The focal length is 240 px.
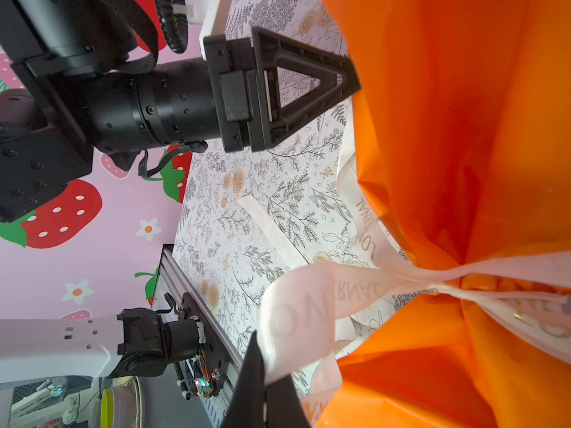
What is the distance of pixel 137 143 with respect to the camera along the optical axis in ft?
0.572

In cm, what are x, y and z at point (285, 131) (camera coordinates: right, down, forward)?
(-0.1, -5.2, 16.1)

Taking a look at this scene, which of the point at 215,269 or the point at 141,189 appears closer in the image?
the point at 215,269

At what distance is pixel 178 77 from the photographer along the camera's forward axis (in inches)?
6.22

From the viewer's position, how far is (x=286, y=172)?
33.1 cm

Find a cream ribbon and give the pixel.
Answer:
(306,300)

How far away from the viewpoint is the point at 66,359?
0.888 feet

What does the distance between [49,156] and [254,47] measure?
5.79 inches

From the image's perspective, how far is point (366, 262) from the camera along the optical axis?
0.236 meters

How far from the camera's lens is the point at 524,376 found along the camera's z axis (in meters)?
0.113

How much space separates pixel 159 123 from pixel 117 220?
53.5cm

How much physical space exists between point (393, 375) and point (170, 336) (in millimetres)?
370

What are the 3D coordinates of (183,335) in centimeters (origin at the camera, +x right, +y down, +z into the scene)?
(-17.8, 19.6, 40.6)

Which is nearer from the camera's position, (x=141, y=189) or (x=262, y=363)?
(x=262, y=363)

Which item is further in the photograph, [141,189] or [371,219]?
[141,189]

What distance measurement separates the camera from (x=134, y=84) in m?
0.157

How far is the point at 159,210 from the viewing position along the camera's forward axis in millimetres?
637

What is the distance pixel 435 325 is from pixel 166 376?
0.620 metres
